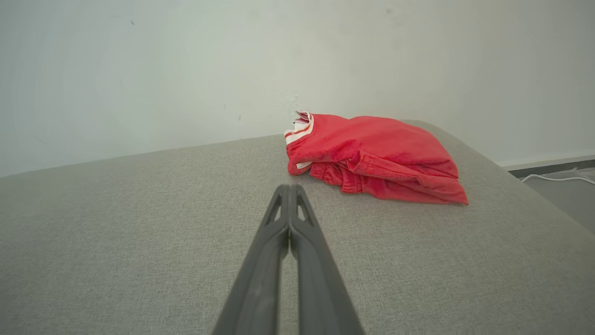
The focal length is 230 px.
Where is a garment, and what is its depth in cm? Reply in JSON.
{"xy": [372, 153], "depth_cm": 26.0}
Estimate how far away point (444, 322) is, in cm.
16.3
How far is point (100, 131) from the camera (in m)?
0.58
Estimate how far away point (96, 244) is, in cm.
24.6
